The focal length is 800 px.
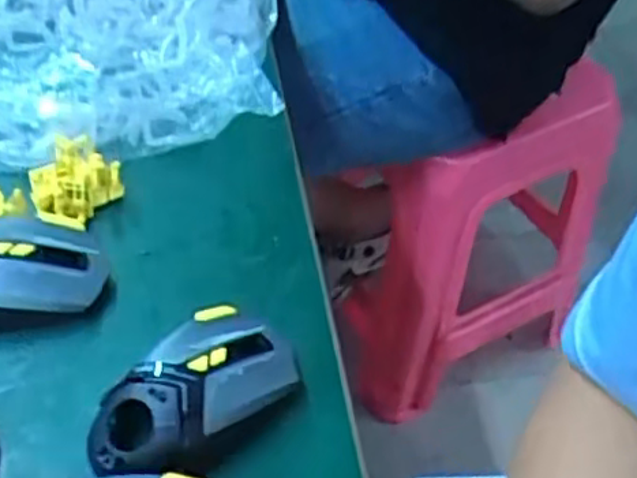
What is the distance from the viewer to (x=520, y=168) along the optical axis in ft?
3.217

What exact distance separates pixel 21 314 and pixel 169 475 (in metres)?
0.145

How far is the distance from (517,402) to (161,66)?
877 millimetres

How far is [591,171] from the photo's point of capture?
1.085 meters

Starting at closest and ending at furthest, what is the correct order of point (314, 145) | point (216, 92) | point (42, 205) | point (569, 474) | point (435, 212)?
point (569, 474) → point (42, 205) → point (216, 92) → point (314, 145) → point (435, 212)

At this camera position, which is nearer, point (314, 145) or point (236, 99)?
point (236, 99)

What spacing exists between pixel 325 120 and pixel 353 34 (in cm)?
9.0

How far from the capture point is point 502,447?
1290 millimetres

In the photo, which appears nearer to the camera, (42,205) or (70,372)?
(70,372)

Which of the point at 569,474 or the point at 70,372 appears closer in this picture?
the point at 569,474

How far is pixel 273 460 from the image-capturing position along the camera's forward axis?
0.397m

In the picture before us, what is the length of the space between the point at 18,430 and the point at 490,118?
64.1 cm

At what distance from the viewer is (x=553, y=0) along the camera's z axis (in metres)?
0.705

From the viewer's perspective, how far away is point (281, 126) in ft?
1.834

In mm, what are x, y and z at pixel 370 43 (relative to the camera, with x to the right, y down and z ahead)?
(49, -193, 829)

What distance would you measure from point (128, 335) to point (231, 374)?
8.9 cm

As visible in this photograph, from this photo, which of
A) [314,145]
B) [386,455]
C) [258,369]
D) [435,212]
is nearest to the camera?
[258,369]

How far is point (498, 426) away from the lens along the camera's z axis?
128.4 cm

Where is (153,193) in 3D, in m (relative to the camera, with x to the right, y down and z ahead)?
(-0.111, -0.031, 0.534)

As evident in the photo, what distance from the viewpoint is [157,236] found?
50.4 cm

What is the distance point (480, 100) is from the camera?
33.49 inches

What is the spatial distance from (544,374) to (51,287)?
0.991 meters

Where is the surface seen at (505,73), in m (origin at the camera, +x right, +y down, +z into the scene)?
(0.182, -0.162, 0.839)
